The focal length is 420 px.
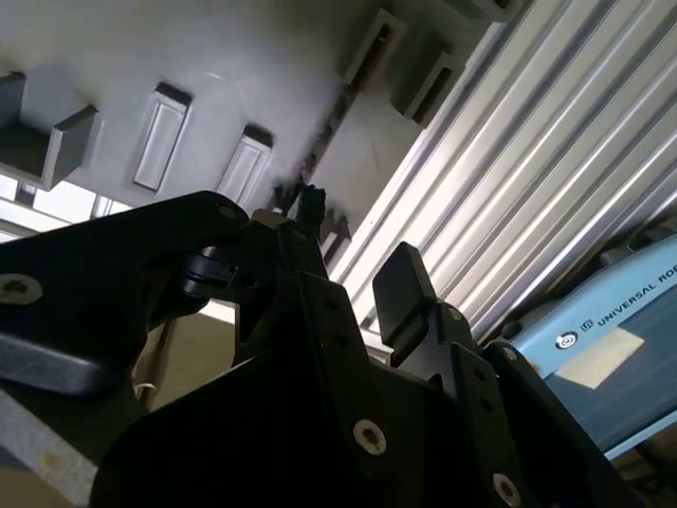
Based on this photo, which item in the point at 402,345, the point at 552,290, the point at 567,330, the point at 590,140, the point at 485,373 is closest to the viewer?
the point at 485,373

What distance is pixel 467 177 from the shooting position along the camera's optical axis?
0.267 meters

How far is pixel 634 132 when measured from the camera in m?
0.264

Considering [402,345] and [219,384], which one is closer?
[219,384]

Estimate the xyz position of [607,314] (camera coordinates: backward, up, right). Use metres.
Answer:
(-0.297, -0.044, 0.194)

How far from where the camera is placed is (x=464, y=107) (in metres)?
0.243

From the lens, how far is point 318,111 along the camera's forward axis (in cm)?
22.7

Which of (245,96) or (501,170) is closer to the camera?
(245,96)

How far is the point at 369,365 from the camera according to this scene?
0.078m

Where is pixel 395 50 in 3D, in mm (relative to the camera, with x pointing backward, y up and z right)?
(-215, 105, 30)

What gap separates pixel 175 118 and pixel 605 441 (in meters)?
0.458

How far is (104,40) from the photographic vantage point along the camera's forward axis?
19.8cm

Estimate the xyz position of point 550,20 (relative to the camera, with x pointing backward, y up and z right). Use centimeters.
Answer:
(-22.3, 12.5, 11.5)

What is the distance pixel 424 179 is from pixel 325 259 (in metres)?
0.081

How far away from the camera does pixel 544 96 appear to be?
24.5 centimetres

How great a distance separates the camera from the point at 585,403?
14.20 inches

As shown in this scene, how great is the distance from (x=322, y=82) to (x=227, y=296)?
6.10 inches

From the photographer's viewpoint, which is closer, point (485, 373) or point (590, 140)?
point (485, 373)

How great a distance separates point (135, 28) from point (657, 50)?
0.282 m

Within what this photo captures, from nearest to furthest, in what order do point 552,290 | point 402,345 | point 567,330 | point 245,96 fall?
1. point 402,345
2. point 245,96
3. point 567,330
4. point 552,290

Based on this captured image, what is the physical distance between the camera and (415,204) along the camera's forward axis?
0.274 metres

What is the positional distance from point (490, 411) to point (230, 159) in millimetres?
195
